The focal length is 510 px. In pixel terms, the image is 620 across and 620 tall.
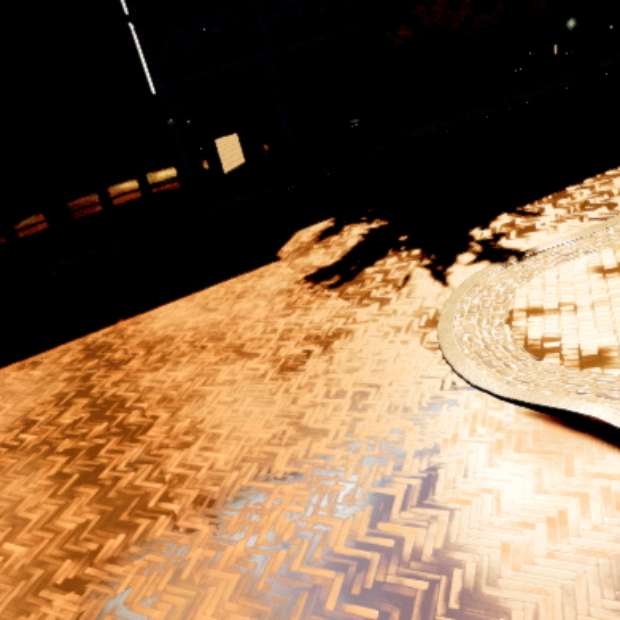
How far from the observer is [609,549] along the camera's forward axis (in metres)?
3.94

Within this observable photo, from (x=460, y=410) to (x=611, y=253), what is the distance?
14.0 ft

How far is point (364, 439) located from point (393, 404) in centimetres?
69

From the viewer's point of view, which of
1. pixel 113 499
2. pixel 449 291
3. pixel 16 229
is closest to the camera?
pixel 113 499

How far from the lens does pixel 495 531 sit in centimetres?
428

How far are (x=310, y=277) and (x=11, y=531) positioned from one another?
7020 mm

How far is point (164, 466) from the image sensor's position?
238 inches

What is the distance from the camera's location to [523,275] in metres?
8.41

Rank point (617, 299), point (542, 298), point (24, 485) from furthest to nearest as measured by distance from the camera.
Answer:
point (542, 298) > point (617, 299) > point (24, 485)

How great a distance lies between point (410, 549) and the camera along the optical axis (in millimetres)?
4278

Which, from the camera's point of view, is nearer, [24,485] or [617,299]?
[24,485]

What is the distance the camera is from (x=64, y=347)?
1042cm

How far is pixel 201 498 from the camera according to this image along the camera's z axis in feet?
17.7

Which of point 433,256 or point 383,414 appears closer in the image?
point 383,414

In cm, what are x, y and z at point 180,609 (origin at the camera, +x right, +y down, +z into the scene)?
(-114, 265, 416)

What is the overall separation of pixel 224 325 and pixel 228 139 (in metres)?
37.4

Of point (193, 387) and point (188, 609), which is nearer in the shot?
point (188, 609)

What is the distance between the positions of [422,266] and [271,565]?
670 cm

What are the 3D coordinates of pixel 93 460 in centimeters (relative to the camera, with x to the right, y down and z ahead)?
(-293, 204, 650)

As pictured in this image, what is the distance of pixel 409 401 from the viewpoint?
618cm

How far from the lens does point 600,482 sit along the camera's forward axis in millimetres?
4539

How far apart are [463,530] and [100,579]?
11.5 feet

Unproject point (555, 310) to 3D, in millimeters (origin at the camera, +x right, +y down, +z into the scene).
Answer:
(3352, 55, 7291)
